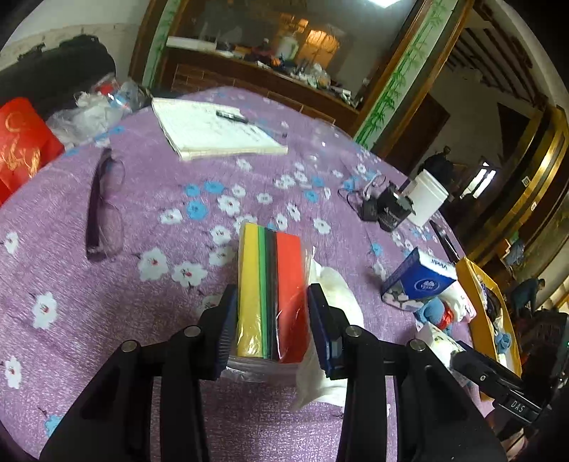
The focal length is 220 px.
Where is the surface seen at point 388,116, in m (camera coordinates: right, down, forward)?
(0.750, -0.761, 1.139)

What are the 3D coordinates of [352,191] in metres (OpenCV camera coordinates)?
(0.135, -0.071, 0.354)

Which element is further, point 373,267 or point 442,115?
point 442,115

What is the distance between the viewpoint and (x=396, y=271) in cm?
19.4

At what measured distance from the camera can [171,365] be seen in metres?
0.057

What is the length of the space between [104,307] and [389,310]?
25.3 cm

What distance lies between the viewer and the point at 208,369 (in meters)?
0.063

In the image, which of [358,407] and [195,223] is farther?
[195,223]

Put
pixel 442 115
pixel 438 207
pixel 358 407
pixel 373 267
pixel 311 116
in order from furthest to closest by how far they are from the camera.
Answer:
pixel 442 115, pixel 311 116, pixel 438 207, pixel 373 267, pixel 358 407

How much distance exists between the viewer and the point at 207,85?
3.236 ft

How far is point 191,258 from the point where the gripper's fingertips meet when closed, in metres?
0.067

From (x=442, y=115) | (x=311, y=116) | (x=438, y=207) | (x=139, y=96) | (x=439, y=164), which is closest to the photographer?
(x=438, y=207)

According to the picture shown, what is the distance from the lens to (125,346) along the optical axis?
6.3 centimetres

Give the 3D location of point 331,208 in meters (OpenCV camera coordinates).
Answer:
(0.080, -0.034, 0.288)

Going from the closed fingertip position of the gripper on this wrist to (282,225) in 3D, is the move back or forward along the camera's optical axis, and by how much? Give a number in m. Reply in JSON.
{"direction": "forward", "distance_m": 0.087}

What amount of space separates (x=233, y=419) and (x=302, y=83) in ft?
4.109

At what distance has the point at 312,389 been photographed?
90mm

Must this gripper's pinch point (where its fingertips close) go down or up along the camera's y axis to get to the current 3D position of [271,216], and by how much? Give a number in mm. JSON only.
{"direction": "up", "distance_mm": 51}

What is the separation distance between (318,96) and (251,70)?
15.06 inches

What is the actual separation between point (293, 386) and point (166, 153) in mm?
262

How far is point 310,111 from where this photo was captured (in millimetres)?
1058

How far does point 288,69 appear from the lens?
0.959m

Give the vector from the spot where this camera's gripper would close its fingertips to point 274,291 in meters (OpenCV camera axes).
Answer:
(0.001, -0.005, -0.021)

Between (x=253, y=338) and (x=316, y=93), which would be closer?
(x=253, y=338)

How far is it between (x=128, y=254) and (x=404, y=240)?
0.384 metres

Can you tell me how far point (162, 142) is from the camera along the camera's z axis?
238mm

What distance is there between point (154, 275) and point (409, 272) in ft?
0.689
